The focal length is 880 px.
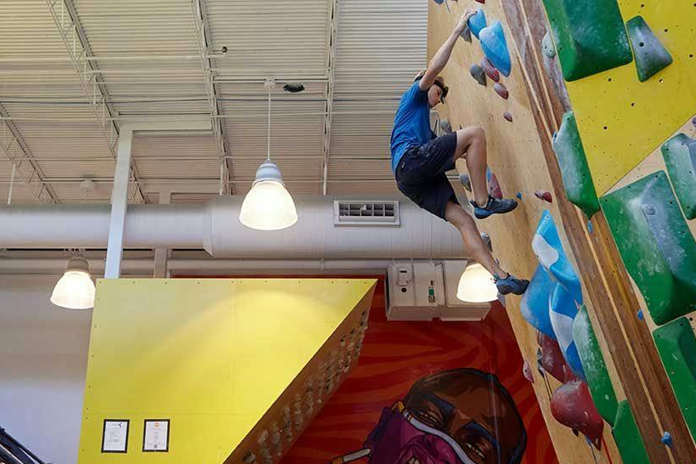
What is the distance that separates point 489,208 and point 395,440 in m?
7.55

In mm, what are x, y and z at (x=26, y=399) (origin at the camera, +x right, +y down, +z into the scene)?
(-4203, 2178, 11326)

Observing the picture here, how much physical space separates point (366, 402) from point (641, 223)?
860 cm

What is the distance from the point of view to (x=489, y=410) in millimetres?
10872

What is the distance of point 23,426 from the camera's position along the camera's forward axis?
441 inches

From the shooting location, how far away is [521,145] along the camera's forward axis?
3.18 metres

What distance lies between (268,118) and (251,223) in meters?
2.66

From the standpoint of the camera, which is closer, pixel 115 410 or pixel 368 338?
pixel 115 410

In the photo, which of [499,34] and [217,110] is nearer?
[499,34]

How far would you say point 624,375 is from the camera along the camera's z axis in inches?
108

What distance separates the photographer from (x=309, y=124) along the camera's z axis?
373 inches

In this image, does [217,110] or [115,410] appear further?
[217,110]

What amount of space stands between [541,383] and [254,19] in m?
4.76

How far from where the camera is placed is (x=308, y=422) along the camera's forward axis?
10.4 metres

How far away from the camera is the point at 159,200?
10.9 meters

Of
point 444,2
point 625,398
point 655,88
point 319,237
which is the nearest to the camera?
point 655,88

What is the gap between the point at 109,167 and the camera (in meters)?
10.3

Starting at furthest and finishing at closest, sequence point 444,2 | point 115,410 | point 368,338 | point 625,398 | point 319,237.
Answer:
point 368,338, point 319,237, point 115,410, point 444,2, point 625,398

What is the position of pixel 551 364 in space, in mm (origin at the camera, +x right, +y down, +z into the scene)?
(795, 515, 3607)

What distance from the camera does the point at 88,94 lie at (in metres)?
8.68

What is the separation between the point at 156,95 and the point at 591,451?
6427 millimetres

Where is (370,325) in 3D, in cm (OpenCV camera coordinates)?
(26, 115, 1118)

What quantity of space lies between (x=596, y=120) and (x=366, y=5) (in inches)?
210
